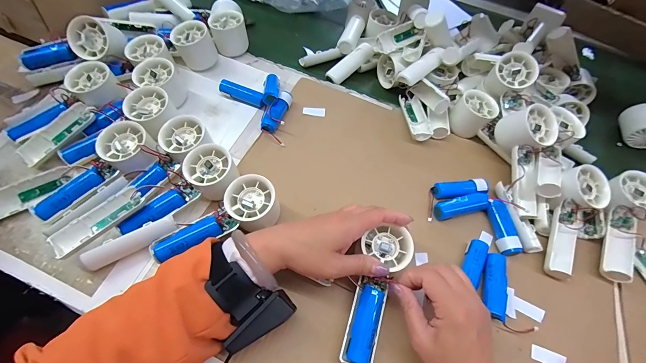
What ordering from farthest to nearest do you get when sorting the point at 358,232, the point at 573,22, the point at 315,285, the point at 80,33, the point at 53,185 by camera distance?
the point at 573,22 → the point at 80,33 → the point at 53,185 → the point at 315,285 → the point at 358,232

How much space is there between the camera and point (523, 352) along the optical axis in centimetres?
33.6

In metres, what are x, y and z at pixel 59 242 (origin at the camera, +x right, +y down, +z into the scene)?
(-0.280, 0.065, 0.322)

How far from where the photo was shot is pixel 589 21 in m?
0.668

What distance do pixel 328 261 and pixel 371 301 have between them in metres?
0.079

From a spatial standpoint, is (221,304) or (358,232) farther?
(358,232)

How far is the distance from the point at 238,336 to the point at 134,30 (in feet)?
1.734

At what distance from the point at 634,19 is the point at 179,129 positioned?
0.900m

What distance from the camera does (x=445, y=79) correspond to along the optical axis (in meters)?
0.502

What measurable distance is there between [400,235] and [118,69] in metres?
0.476

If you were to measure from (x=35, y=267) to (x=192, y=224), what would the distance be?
0.174 metres

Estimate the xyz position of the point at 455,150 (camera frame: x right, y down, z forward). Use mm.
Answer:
(201, -47, 461)

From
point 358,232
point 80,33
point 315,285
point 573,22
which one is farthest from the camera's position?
point 573,22

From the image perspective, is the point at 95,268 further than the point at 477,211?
No

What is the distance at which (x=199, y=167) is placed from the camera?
37.1 cm

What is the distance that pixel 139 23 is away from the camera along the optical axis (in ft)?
1.694

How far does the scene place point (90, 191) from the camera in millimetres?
361

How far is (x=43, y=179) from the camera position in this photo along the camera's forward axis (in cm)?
37.4

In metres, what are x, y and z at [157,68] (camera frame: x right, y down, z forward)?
(-0.240, -0.164, 0.439)

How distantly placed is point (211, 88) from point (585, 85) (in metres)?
0.644

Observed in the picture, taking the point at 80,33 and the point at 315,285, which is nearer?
the point at 315,285

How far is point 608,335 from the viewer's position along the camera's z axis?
355 millimetres

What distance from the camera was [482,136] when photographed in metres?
0.464
